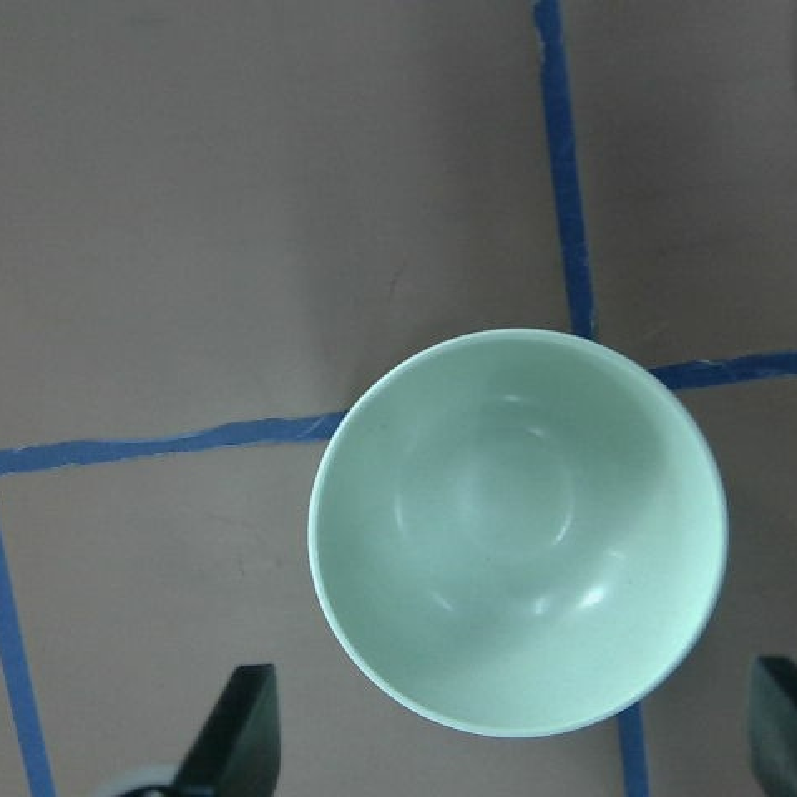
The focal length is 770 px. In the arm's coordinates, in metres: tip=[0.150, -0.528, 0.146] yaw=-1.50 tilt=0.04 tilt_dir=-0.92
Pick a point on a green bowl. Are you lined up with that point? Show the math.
Green bowl: at (518, 513)
Spot straight below the gripper: (471, 520)
Offset right in the picture ≈ 0.018 m
Offset up in the picture ≈ 0.001 m
Picture right, in the arm's axes = (cos(yaw), sin(yaw)) = (cos(-1.50), sin(-1.50)) = (0.071, -0.997)
Picture up, in the arm's axes = (-sin(yaw), cos(yaw)) = (0.997, 0.071)
Move = offset right × picture right + offset up × picture up = 0.018 × (0.071, -0.997) + 0.001 × (0.997, 0.071) = (0.002, -0.018) m
Target = tip + move = (0.150, -0.528) + (0.002, -0.018) = (0.152, -0.546) m
Distance to move = √(0.002² + (-0.018)²) = 0.018 m
Lined up (within 0.02 m)? 0.018 < 0.02, so yes
